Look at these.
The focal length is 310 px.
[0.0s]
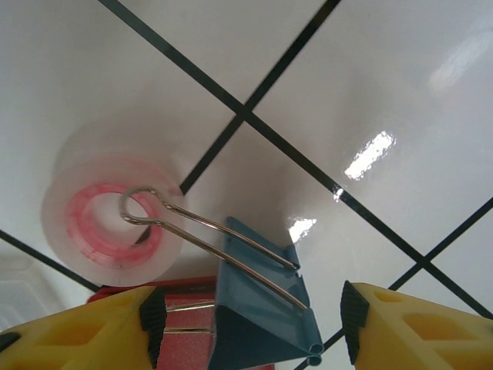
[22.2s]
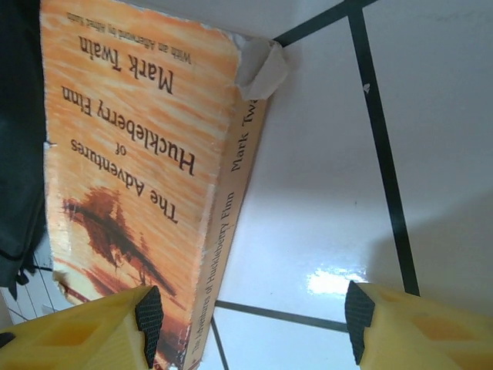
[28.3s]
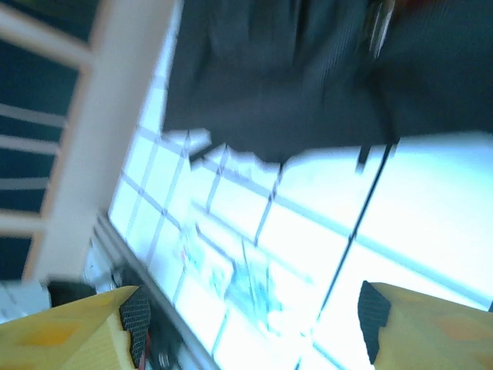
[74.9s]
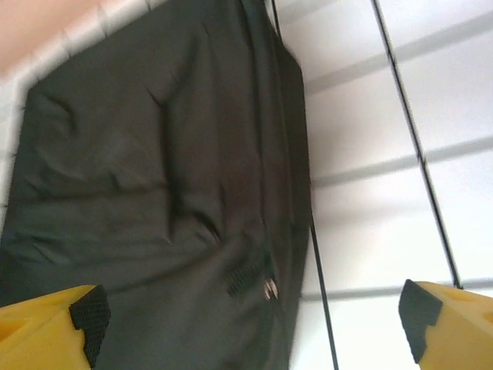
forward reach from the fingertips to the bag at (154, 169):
164 millimeters
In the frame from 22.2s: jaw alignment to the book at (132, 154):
49 millimeters to the left, 29 millimeters up
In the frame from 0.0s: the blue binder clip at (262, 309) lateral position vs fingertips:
3 millimeters to the right
